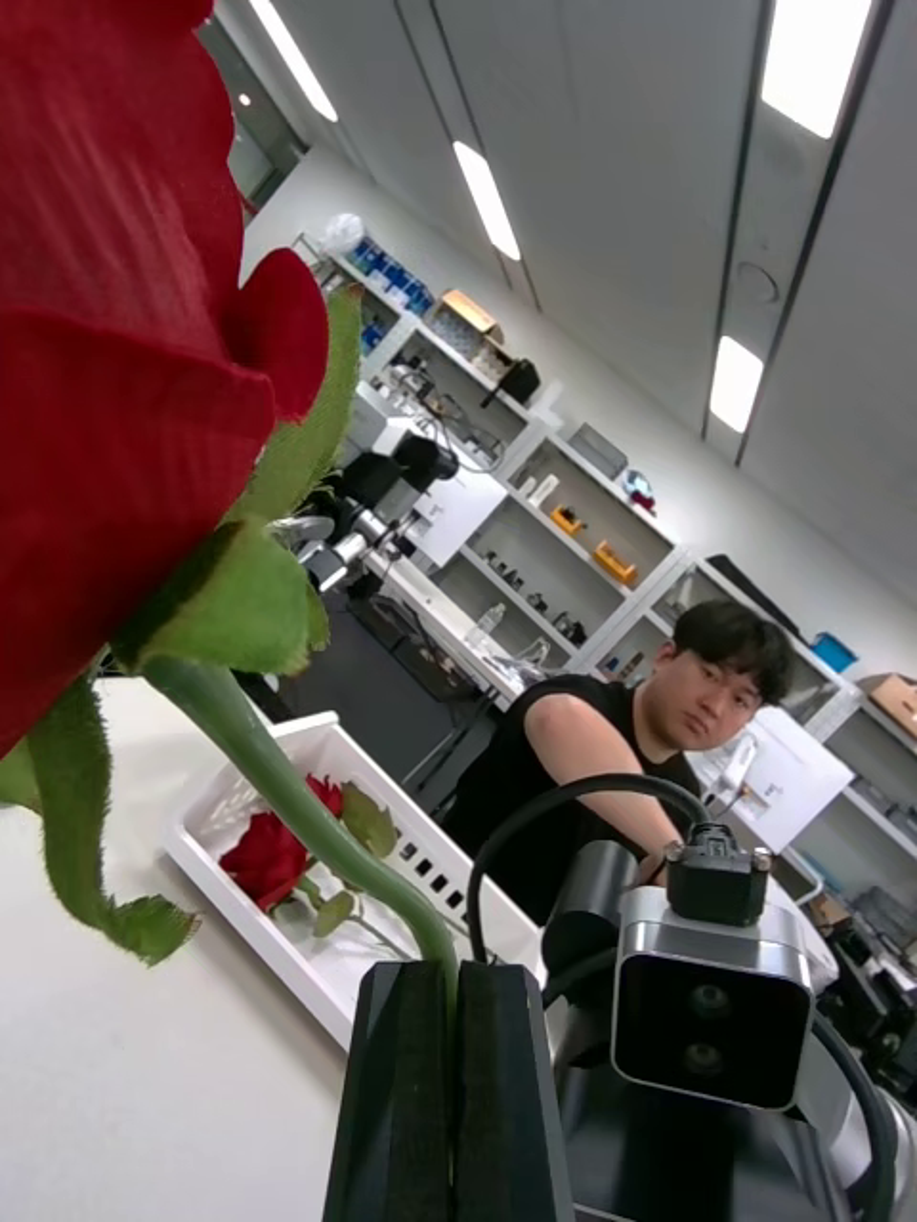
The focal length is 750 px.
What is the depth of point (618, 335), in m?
5.495
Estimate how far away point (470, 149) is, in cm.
472.7
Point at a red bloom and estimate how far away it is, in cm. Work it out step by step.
Location: (268, 860)
Endpoints: (243, 836), (293, 886)
Size in pixels = √((293 − 243)² + (886 − 836)²) = 71 px
Real size ≈ 6.5 cm
Depth = focal length × real size ÷ size in pixels = 750 × 6.5 ÷ 71 = 68.7 cm
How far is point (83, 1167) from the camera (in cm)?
41.0
